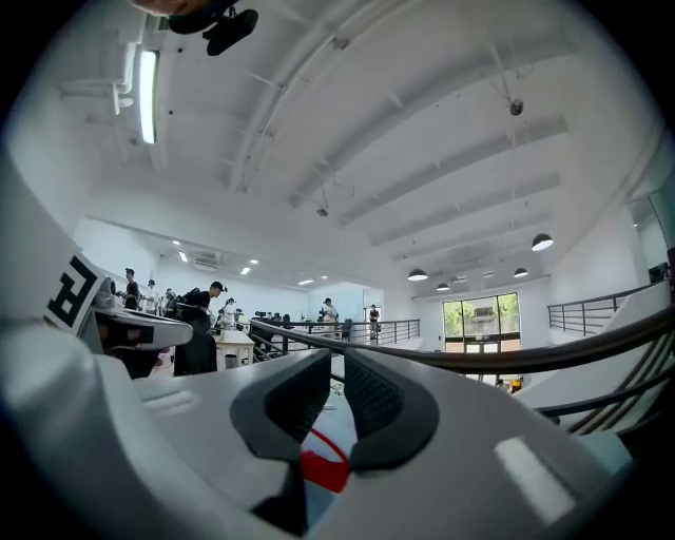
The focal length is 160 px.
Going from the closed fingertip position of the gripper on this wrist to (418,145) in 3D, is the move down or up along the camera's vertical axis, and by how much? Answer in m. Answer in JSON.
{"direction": "up", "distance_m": 2.293}

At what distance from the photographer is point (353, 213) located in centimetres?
424.5

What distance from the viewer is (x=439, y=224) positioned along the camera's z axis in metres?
4.01

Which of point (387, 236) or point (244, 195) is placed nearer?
point (244, 195)

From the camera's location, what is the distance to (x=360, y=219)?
455.1cm

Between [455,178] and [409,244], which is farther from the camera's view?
[409,244]

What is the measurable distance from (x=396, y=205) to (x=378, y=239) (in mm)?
1722

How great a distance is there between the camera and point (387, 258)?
20.202ft

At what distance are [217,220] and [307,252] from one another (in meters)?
2.23

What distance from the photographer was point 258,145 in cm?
191.5

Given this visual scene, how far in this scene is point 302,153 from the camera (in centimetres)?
243.3

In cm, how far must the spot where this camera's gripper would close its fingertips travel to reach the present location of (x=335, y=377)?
108.0

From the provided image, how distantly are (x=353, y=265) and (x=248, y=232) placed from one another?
3.18 meters

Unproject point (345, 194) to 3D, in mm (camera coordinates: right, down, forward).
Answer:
(202, -1835, 3610)

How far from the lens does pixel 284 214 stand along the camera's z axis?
371.6 cm

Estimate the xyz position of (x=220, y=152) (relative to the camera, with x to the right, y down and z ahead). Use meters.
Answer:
(-1.997, -2.043, 2.004)

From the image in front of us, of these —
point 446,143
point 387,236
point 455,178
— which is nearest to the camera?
point 446,143

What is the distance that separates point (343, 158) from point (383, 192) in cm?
147.8

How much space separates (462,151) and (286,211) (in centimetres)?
405.1

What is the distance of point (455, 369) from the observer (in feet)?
1.56

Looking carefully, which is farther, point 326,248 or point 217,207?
point 326,248

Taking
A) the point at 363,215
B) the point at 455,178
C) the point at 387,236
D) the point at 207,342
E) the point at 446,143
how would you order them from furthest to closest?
the point at 387,236 → the point at 363,215 → the point at 455,178 → the point at 446,143 → the point at 207,342

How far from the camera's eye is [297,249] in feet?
12.92

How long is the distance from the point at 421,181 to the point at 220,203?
4319 millimetres

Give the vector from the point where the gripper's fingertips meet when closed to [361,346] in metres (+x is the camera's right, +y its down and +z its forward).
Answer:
(0.146, 0.382, 0.754)

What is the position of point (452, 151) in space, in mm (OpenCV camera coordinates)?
(2187, -2258, 2189)

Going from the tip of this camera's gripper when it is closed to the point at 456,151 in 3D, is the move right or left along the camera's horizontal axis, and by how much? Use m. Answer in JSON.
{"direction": "right", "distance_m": 2.264}
